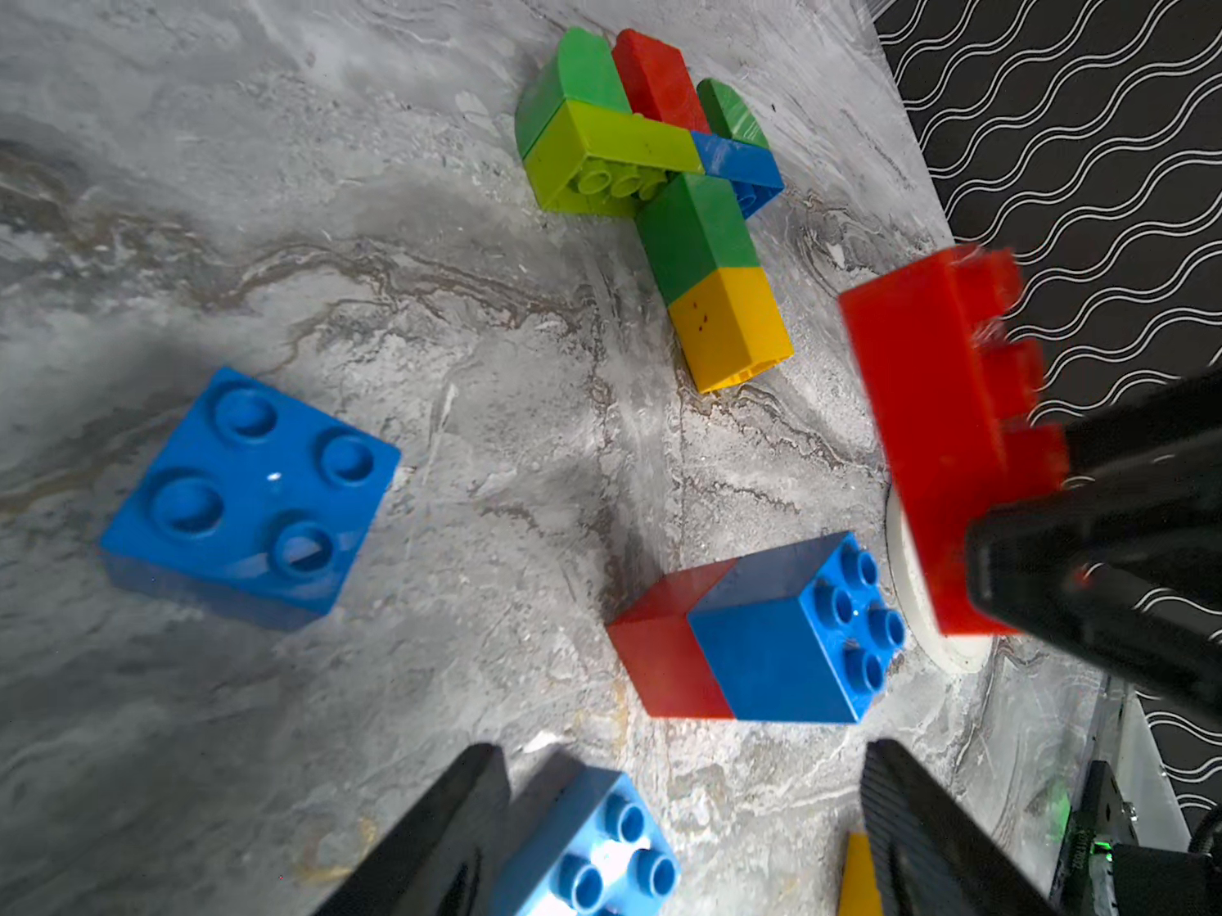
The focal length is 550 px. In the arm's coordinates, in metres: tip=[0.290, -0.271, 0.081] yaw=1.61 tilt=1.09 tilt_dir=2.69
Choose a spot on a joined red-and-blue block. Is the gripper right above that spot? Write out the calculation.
Joined red-and-blue block: at (758, 638)
Going straight down, the gripper lands at: (506, 764)
Gap right in the picture ≈ 0.034 m
Gap up in the picture ≈ 0.027 m
Picture right, in the arm's axes = (cos(yaw), sin(yaw)) = (cos(1.61), sin(1.61)) = (-0.039, 0.999)
Picture up, in the arm's axes = (-sin(yaw), cos(yaw)) = (-0.999, -0.039)
Move = gap right · picture right + gap up · picture up = 0.034 · (-0.039, 0.999) + 0.027 · (-0.999, -0.039) = (-0.028, 0.033) m
Goal = tip + move = (0.290, -0.271) + (-0.028, 0.033) = (0.262, -0.238) m
Length of the move = √((-0.028)² + 0.033²) = 0.043 m
Lined up (within 0.02 m)? 0.043 ≥ 0.02, so no
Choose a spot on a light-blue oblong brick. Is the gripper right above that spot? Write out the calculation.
Light-blue oblong brick: at (579, 875)
Going straight down, the gripper lands at: (506, 764)
Gap right in the picture ≈ 0.010 m
Gap up in the picture ≈ -0.021 m
Picture right, in the arm's axes = (cos(yaw), sin(yaw)) = (cos(1.61), sin(1.61)) = (-0.039, 0.999)
Picture up, in the arm's axes = (-sin(yaw), cos(yaw)) = (-0.999, -0.039)
Move = gap right · picture right + gap up · picture up = 0.010 · (-0.039, 0.999) + (-0.021) · (-0.999, -0.039) = (0.021, 0.011) m
Goal = tip + move = (0.290, -0.271) + (0.021, 0.011) = (0.311, -0.260) m
Length of the move = √(0.021² + 0.011²) = 0.024 m
Lined up (within 0.02 m)? 0.024 ≥ 0.02, so no
